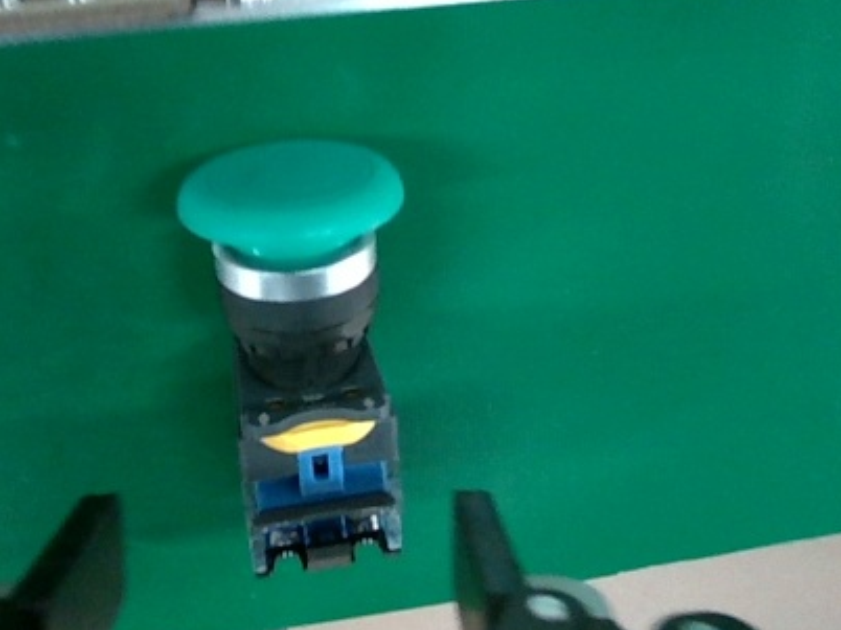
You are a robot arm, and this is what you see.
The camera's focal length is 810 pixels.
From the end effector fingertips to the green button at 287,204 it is 6.8cm.
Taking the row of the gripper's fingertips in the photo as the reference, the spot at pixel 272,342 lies above it.
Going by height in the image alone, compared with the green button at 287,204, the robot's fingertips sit lower.
